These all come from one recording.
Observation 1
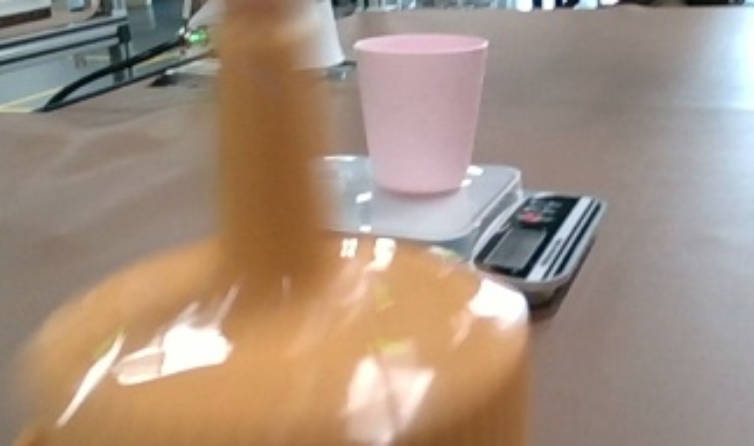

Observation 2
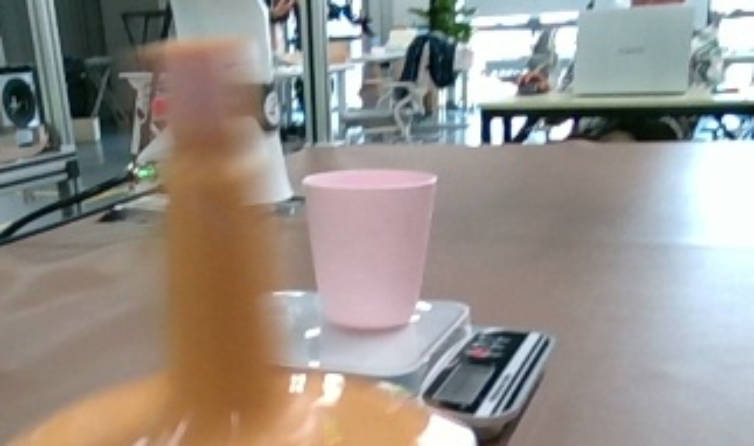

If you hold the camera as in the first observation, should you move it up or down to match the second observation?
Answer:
up
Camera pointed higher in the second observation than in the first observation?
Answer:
yes
